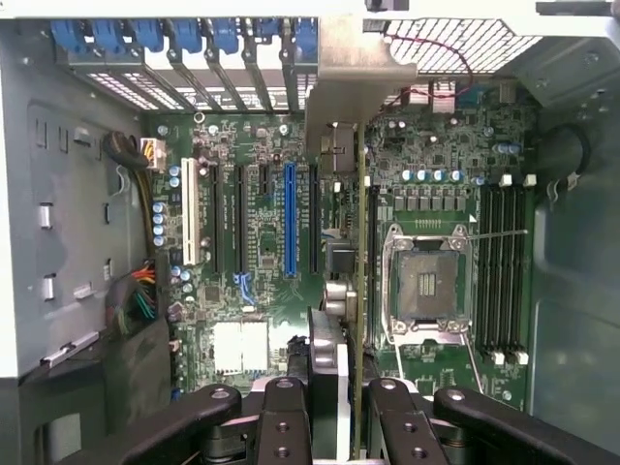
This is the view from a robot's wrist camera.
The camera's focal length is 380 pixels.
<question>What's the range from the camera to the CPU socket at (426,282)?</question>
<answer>The CPU socket at (426,282) sits 32.2 cm from the camera.</answer>
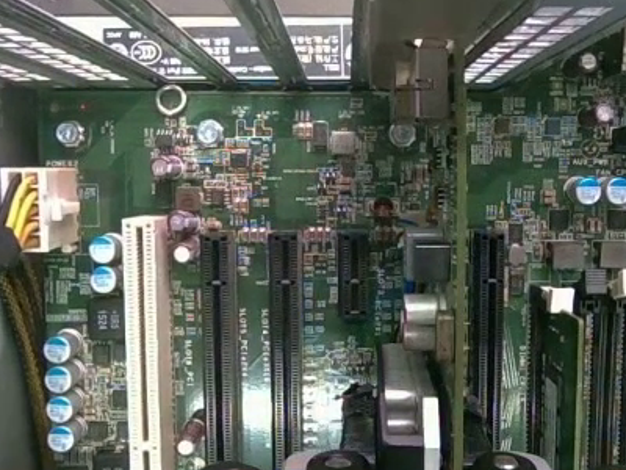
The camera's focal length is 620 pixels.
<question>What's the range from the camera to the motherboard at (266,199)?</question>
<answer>The motherboard at (266,199) sits 19.0 cm from the camera.</answer>
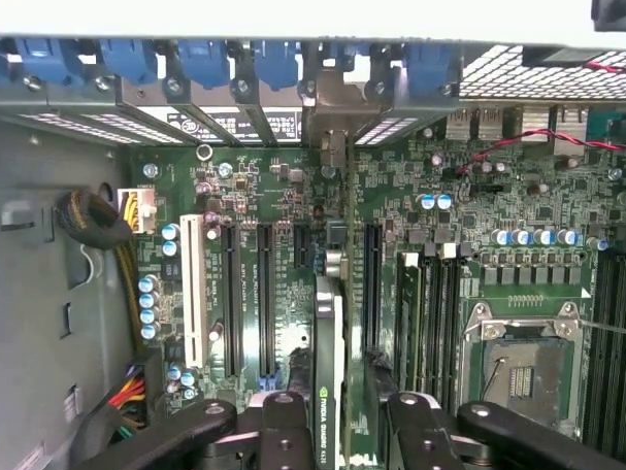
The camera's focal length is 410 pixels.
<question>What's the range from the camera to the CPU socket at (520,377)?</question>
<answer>The CPU socket at (520,377) sits 24.6 cm from the camera.</answer>
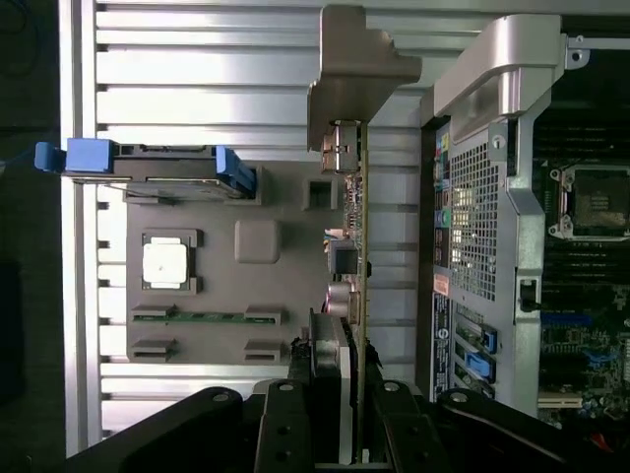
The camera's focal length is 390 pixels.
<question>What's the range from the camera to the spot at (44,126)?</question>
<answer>The spot at (44,126) sits 128.8 cm from the camera.</answer>
